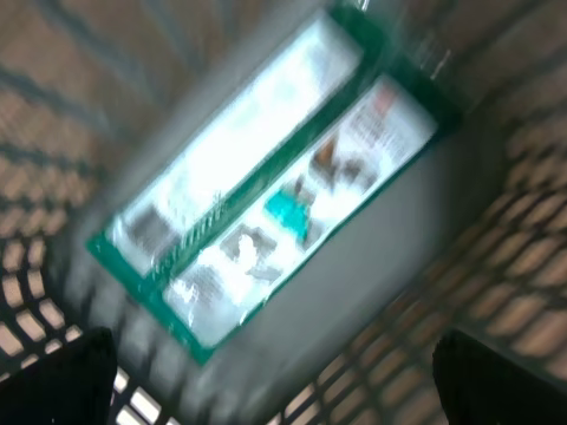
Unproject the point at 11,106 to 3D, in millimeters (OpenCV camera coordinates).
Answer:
(-126, -49, 172)

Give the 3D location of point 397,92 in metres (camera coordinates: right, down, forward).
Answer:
(0.088, -0.092, 0.297)

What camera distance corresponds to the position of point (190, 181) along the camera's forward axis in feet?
0.988

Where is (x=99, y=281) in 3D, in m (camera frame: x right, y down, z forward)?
(-0.149, 0.056, 0.306)

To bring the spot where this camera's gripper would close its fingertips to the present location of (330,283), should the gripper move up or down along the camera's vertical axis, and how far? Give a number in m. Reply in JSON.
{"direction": "down", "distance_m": 0.023}

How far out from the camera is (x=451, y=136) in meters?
0.301

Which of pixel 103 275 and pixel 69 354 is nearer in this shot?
pixel 69 354

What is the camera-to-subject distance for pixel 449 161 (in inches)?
11.87

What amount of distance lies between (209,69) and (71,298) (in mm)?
215

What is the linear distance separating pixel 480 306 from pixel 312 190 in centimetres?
13.8

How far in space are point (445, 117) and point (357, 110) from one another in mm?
69

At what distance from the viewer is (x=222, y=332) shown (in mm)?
306

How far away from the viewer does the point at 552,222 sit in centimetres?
23.3

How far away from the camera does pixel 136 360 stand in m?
0.308

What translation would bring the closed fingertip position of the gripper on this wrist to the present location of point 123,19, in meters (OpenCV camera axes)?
(-0.076, -0.130, 0.092)

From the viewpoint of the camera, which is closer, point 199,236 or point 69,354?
point 69,354

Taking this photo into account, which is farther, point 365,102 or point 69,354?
point 365,102

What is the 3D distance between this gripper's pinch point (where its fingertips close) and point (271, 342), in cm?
22.3

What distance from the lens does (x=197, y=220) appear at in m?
0.302

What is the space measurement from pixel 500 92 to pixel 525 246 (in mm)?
118

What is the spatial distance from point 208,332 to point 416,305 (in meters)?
0.160

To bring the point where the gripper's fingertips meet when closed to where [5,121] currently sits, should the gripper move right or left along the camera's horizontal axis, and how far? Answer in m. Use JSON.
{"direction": "left", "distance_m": 0.127}

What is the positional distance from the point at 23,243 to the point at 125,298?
0.279ft

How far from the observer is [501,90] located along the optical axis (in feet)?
0.918

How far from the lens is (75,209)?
291 millimetres
